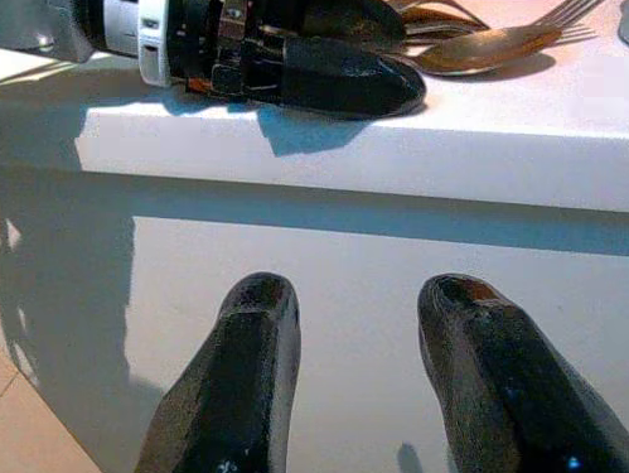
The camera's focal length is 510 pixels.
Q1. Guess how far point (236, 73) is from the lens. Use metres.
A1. 0.183 metres

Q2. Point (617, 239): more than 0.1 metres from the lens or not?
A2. yes

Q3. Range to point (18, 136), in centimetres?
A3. 23.6 centimetres

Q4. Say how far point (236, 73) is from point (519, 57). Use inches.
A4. 5.0 inches

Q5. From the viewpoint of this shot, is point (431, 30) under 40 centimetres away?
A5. yes

